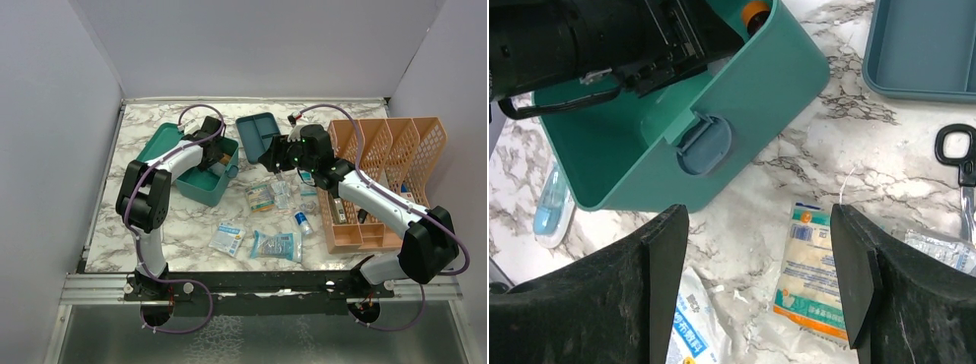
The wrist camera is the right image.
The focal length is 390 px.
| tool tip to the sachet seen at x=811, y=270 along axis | 1.9 inches. |
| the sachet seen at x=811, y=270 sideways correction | Right: 1.4 inches. |
